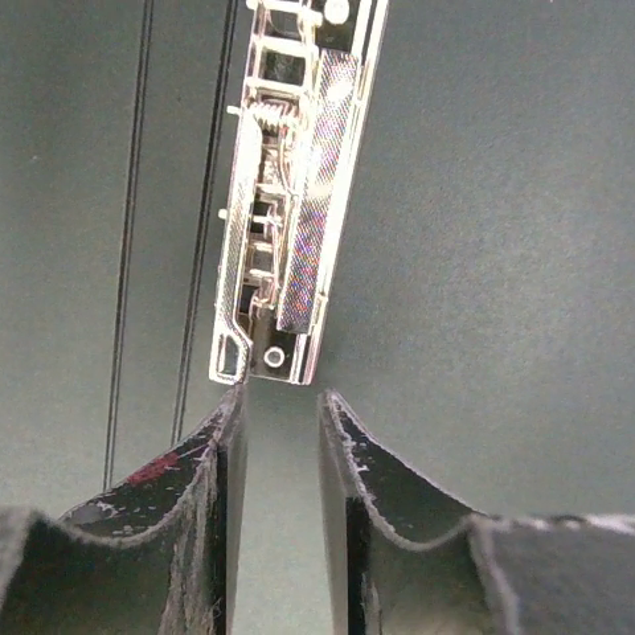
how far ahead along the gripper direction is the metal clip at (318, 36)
5.5 centimetres.
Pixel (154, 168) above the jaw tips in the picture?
Yep.
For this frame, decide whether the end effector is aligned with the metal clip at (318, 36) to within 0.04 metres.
Nope.
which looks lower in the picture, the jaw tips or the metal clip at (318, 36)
The jaw tips.
